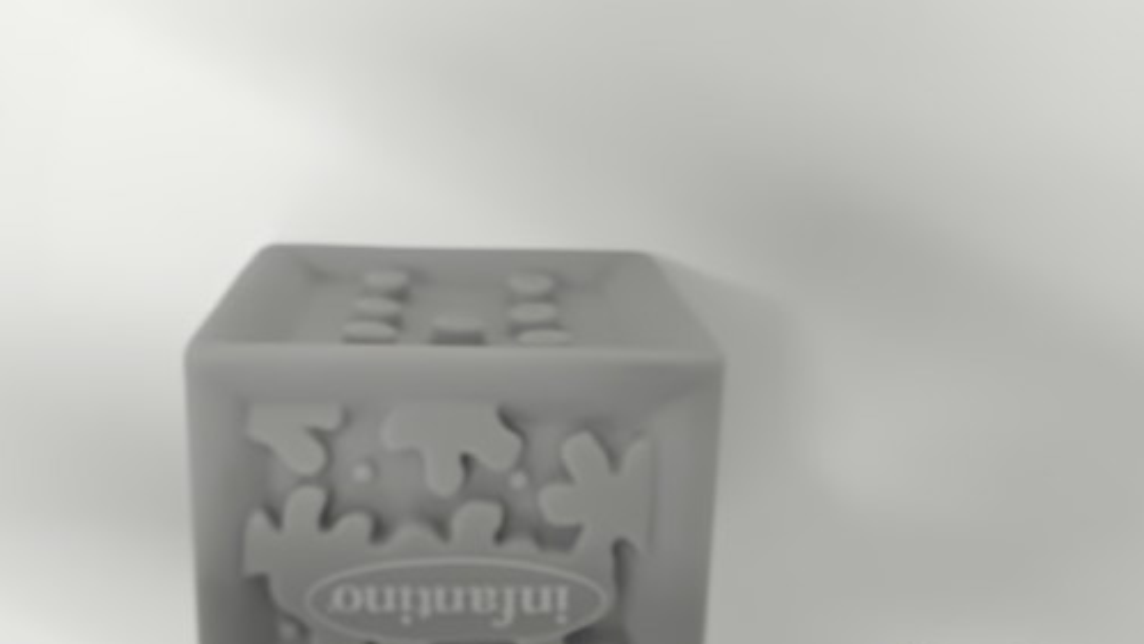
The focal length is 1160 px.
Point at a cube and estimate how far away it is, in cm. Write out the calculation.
Pixel: (455, 445)
Endpoints: (197, 519), (710, 530)
Apparent size = √((710 - 197)² + (530 - 519)²) = 513 px
Actual size ≈ 5.5 cm
Depth = focal length × actual size / apparent size = 1160 × 5.5 / 513 = 12.4 cm
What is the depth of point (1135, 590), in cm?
18.2
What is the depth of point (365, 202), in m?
0.167
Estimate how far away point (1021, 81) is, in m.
0.161
